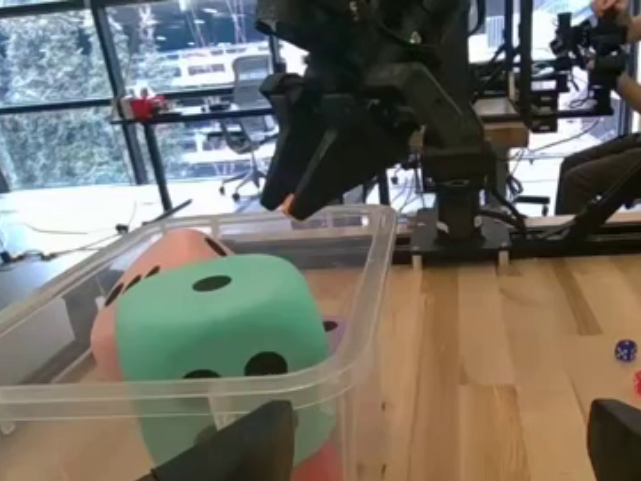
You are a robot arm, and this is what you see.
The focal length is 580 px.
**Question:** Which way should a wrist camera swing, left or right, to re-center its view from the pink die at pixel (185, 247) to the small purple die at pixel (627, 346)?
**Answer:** right

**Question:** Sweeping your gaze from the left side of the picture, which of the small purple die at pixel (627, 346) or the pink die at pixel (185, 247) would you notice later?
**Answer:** the small purple die

